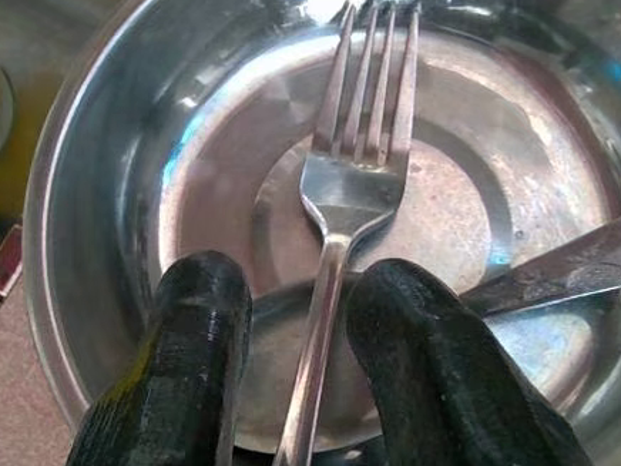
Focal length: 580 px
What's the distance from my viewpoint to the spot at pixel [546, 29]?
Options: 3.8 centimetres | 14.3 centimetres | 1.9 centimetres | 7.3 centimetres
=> 14.3 centimetres
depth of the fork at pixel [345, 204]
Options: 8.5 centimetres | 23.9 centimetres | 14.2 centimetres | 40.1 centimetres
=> 14.2 centimetres
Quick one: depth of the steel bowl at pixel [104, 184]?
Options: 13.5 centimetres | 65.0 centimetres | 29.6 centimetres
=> 13.5 centimetres
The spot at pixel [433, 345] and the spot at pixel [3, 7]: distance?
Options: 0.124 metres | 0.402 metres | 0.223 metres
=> 0.402 metres
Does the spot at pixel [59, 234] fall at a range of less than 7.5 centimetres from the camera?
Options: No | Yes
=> No
